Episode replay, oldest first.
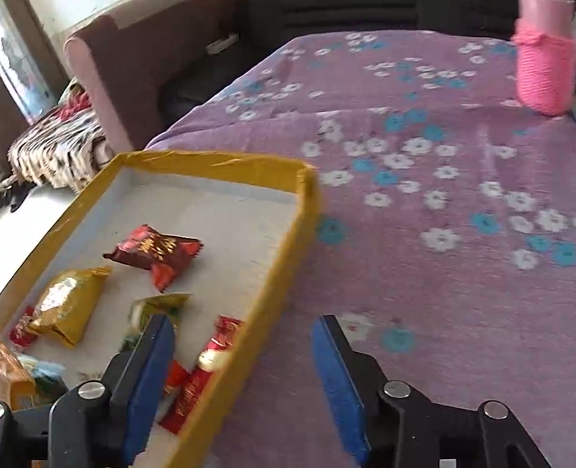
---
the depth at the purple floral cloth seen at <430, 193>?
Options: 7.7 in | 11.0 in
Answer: 11.0 in
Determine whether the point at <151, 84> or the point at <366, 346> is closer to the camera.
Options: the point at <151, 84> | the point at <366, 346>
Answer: the point at <366, 346>
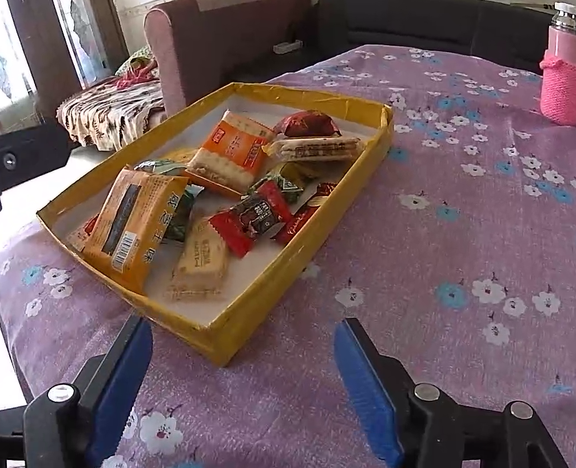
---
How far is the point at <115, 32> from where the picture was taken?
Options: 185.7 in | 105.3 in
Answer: 105.3 in
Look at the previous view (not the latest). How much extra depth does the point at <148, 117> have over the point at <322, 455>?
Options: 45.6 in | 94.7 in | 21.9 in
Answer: 45.6 in
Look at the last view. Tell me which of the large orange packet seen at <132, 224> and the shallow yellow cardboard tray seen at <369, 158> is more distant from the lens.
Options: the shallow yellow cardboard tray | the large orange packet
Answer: the shallow yellow cardboard tray
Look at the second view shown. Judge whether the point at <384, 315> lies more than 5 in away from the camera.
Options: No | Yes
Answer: Yes
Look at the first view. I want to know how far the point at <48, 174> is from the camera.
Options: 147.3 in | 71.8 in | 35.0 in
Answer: 71.8 in
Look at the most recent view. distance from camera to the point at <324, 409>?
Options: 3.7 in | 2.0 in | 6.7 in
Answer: 6.7 in
